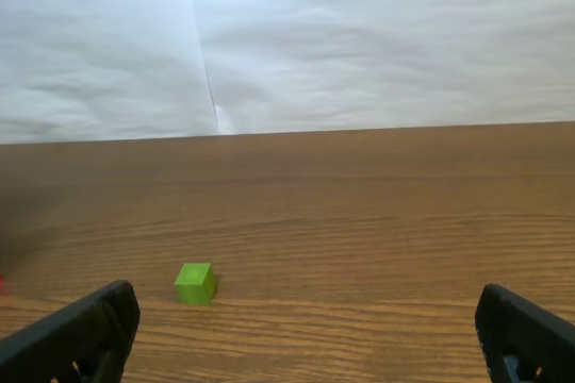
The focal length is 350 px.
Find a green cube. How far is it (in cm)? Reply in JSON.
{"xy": [196, 281], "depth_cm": 30.9}
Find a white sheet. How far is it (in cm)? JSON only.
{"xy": [85, 70], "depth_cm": 61.2}
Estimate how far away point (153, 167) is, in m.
0.56
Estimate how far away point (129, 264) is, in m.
0.37
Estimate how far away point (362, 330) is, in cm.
28.3
